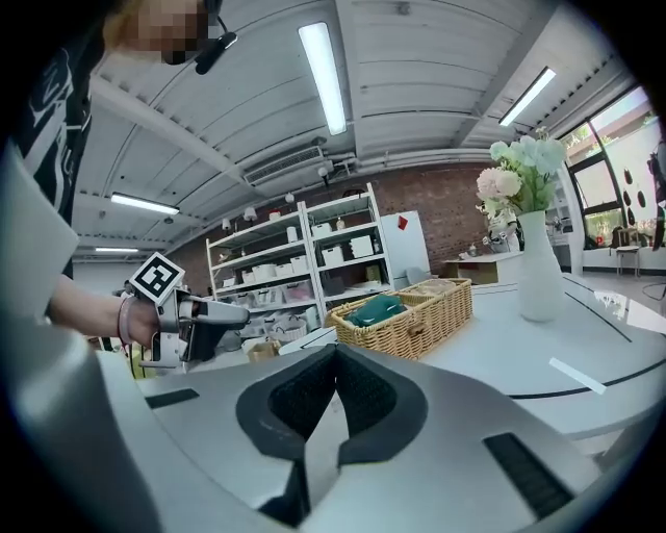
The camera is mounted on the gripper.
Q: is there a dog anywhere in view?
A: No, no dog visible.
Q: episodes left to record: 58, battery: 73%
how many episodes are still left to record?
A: 58 episodes
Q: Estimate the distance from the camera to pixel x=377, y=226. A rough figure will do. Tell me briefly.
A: The z-distance from the camera to pixel x=377, y=226 is 2.0 metres.
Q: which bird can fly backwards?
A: The hummingbird
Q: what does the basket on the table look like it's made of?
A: It looks like woven wicker or rattan.
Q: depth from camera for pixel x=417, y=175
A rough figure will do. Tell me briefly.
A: The range from the camera to pixel x=417, y=175 is 2.4 metres.
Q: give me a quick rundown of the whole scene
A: Fisheye view of an indoor workspace, with a gripper's dark jaws in the foreground and a white table beyond it. The table has a basket with a teal item inside and a vase of pale flowers. A person's arm with a marker-tagged device is on the left, and shelving stands against a brick wall at the back.
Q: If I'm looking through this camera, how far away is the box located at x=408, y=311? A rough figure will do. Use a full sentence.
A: In this image, the depth of the box located at x=408, y=311 is roughly 0.2 metres.
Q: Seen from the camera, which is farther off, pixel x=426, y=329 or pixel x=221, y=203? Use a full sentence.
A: Between pixel x=221, y=203 and pixel x=426, y=329, the one that lies farther from the camera is pixel x=221, y=203.
